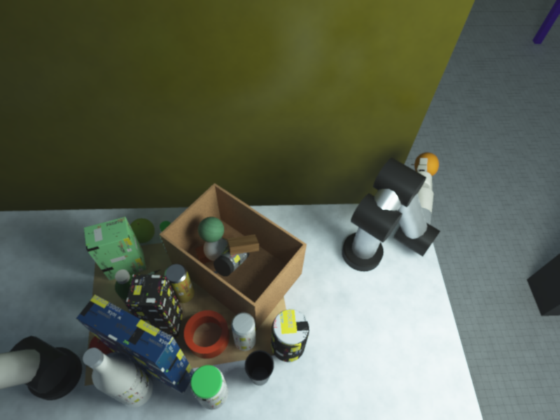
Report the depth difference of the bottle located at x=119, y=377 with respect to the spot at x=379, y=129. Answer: -53.0 centimetres
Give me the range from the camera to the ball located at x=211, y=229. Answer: 104.1 centimetres
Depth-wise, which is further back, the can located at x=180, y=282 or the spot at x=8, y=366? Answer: The can located at x=180, y=282
